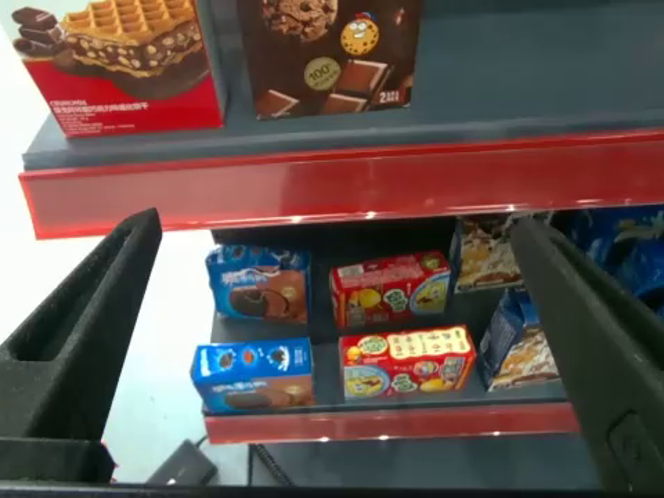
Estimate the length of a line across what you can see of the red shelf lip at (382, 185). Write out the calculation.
Physical size ≈ 3.9 cm
Edges: (380, 147), (384, 217)
Apparent size = √((384 - 380)² + (217 - 147)²) = 70 px
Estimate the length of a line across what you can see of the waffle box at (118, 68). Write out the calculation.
Physical size ≈ 9.8 cm
Edges: (26, 68), (216, 68)
Apparent size = 216 - 26 = 190 px
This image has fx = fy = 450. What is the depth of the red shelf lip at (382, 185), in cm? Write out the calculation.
Depth = focal length × physical size / apparent size = 450 × 3.9 / 70 = 25.1 cm
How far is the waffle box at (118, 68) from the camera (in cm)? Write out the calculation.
Depth = focal length × physical size / apparent size = 450 × 9.8 / 190 = 23.2 cm
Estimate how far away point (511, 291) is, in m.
0.458
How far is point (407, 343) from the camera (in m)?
0.492
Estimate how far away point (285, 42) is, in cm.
22.2
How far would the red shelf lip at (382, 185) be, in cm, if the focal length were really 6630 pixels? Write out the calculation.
Depth = focal length × physical size / apparent size = 6630 × 3.9 / 70 = 369.4 cm
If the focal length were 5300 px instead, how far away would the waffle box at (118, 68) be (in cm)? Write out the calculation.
Depth = focal length × physical size / apparent size = 5300 × 9.8 / 190 = 273.4 cm
